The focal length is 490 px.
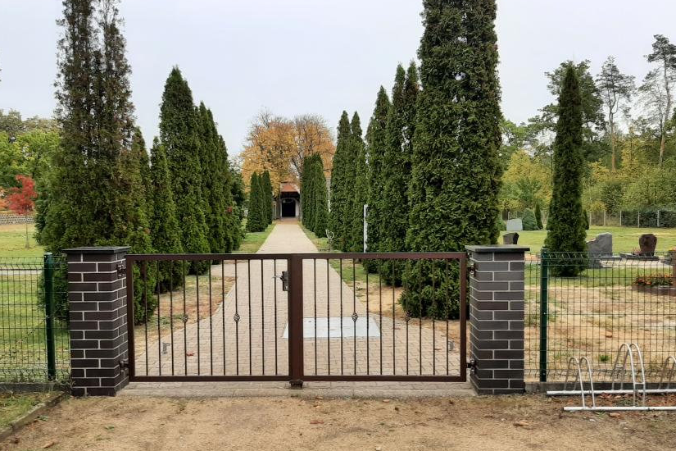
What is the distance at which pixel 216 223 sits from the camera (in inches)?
651

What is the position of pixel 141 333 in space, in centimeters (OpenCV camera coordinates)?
(-304, 166, 741)

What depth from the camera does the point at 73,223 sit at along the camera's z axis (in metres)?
7.05

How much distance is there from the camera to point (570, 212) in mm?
14110

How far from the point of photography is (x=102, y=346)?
14.7 ft

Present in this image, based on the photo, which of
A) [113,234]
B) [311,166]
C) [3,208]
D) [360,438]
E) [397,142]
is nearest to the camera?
[360,438]

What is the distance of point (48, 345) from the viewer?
4652 millimetres

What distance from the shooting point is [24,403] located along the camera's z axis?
4222 mm

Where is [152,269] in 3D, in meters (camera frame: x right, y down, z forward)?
(-3.42, 0.81, 8.88)

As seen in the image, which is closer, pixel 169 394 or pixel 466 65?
pixel 169 394

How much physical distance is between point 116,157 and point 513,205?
45171mm

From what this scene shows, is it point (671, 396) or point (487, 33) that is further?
point (487, 33)

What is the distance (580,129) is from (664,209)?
100 ft

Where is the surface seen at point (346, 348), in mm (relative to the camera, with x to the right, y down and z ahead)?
(100, 1592, 6335)

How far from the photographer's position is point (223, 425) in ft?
12.8

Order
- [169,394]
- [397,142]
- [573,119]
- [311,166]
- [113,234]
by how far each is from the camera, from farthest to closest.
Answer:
[311,166], [573,119], [397,142], [113,234], [169,394]

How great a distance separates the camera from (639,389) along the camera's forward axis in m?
4.62

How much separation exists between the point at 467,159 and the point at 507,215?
1986 inches

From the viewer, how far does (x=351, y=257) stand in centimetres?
474

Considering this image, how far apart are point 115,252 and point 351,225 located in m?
12.8

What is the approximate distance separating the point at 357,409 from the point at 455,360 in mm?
2021

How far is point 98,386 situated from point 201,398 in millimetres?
985

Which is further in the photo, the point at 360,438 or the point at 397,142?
the point at 397,142
